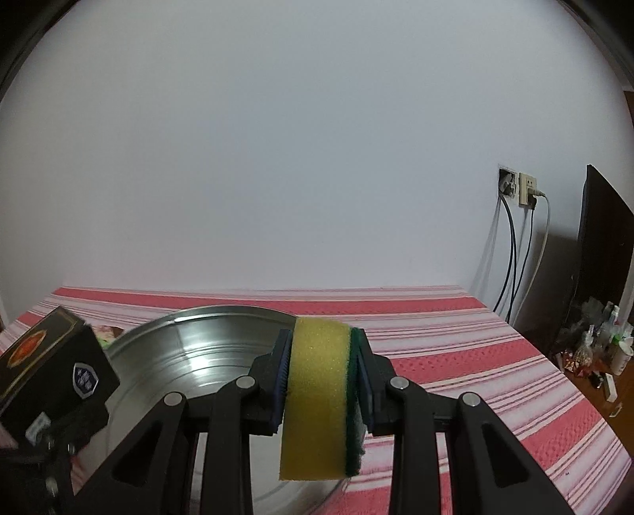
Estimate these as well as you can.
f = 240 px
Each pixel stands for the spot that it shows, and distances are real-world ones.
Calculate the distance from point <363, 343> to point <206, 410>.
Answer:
~0.070 m.
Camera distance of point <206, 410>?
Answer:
~0.065 m.
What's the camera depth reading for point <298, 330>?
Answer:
~0.107 m.
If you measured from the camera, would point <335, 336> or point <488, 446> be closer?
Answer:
Point <488, 446>.
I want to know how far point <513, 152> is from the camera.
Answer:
~0.457 m.
